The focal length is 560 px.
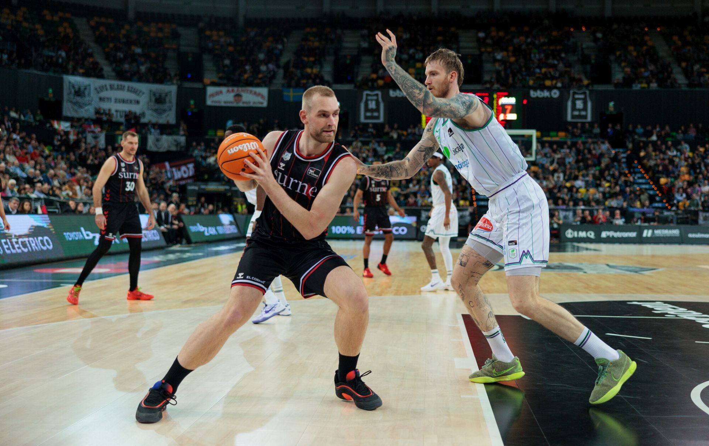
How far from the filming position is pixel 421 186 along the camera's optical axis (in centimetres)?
2666

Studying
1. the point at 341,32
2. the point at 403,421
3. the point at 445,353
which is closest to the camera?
the point at 403,421

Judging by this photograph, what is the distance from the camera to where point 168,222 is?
17562 mm

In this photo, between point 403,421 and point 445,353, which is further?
point 445,353

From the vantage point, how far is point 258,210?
18.2 feet

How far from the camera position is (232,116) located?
1251 inches

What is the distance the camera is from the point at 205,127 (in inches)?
1241

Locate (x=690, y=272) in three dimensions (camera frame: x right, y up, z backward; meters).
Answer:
(7.01, -1.04, -11.71)

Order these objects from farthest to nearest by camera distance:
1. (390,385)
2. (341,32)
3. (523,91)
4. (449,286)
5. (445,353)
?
1. (341,32)
2. (523,91)
3. (449,286)
4. (445,353)
5. (390,385)

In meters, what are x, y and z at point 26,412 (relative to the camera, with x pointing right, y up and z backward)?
(-1.89, -1.09, -3.24)

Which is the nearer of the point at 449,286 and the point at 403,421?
the point at 403,421

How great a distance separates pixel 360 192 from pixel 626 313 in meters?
5.47

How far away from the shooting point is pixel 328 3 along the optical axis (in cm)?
3631

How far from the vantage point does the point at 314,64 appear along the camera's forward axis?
33.5 m

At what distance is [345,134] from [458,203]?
8.64m

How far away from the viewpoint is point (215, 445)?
2.81m

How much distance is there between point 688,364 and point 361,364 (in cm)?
256

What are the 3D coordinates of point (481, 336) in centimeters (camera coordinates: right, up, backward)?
(125, -111, -552)

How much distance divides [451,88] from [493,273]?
27.0 ft

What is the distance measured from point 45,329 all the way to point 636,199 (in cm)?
2531

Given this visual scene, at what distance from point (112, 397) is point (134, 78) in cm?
3012

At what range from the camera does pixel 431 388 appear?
3.80m
